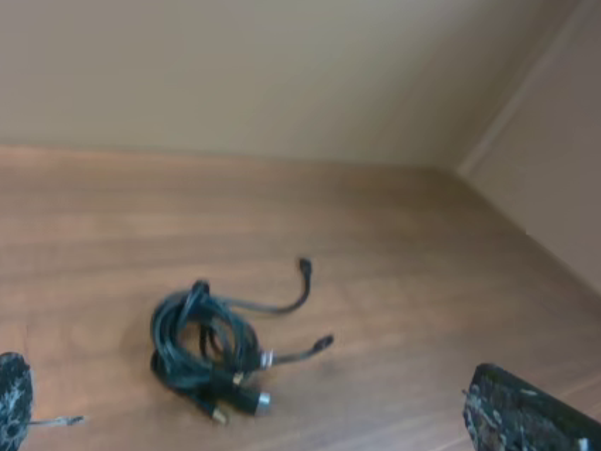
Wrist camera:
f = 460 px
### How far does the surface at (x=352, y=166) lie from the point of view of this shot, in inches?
roughly 36.0 in

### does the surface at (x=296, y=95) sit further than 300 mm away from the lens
yep

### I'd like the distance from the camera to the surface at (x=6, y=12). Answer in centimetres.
roughly 45.7 cm

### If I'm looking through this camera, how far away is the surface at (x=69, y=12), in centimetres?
roughly 48.9 cm

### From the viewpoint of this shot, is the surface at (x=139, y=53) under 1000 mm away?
yep

